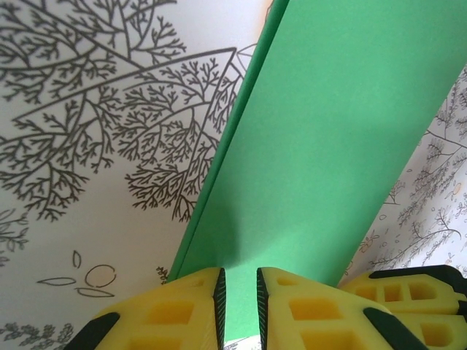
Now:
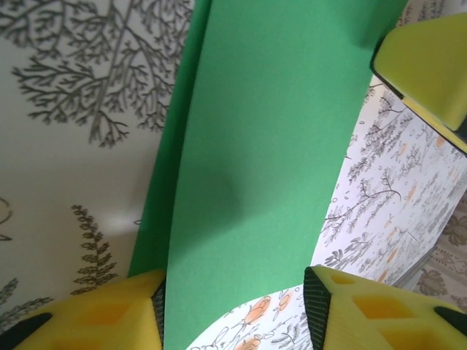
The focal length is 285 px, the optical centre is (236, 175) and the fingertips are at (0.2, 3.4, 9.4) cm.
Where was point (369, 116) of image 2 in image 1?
[417, 163]
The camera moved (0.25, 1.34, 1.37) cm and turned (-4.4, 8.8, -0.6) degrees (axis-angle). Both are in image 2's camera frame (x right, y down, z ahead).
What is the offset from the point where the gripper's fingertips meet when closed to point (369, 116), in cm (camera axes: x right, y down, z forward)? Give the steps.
In image 1: (417, 163)
Lens distortion: small
Without the rotation = (417, 163) rotated by (4.4, -8.8, 0.6) degrees = (362, 144)
Parallax in y = 144 - 116 = 28 px
Pixels from centre = 144 - 175 = -31 px
Depth = (focal length * move down - pixels from centre * move ahead) / parallax = (285 * 1.34 - (-31) * 1.37) / 28 = (381.9 - (-42.47)) / 28 = 424.37 / 28 = 15.2 cm
Right of the camera = (x - centre x) * depth / focal length = (369 - 236) * 15.2 / 285 = 7.1 cm
Down from the camera = (y - centre y) * depth / focal length = (116 - 175) * 15.2 / 285 = -3.1 cm
Offset = (right, down, depth) - fingertips = (7.1, -3.1, 15.2) - (0.2, 3.4, 9.4) = (6.9, -6.5, 5.8) cm
Between the fingers? no
